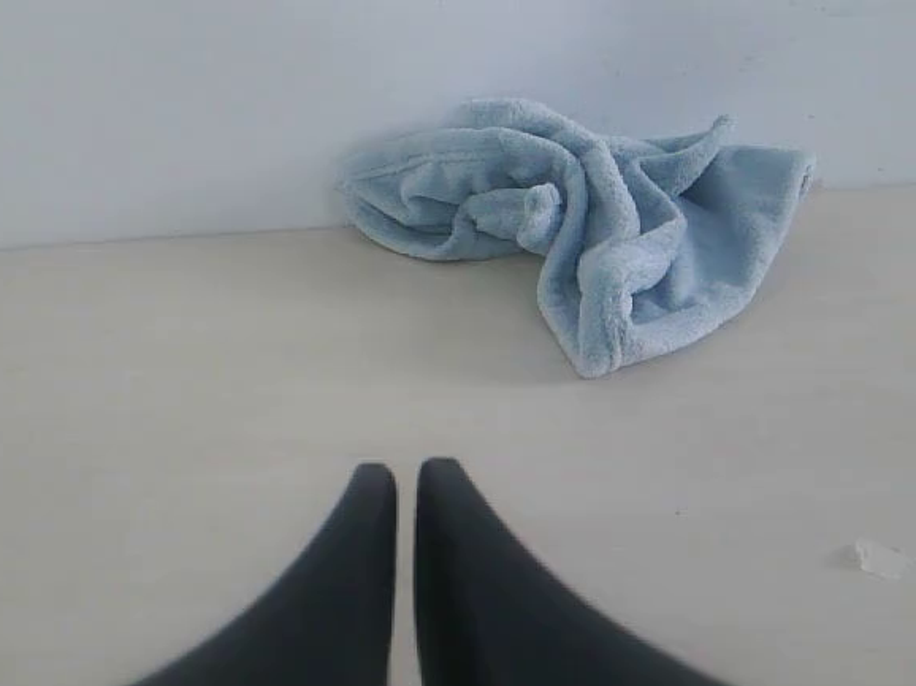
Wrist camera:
Question: can u tell if the towel near x=599, y=222 is left or right of gripper
Answer: right

Question: can u tell if the scrap near x=877, y=555 is left or right of gripper
Answer: right

Question: Gripper vs the scrap near x=877, y=555 in the camera picture: move up or move down to point straight at it?
Answer: down

Question: How much reach is still needed along the approach axis to get level with the towel near x=599, y=222? I need it in mm. Just the number.
Answer: 374

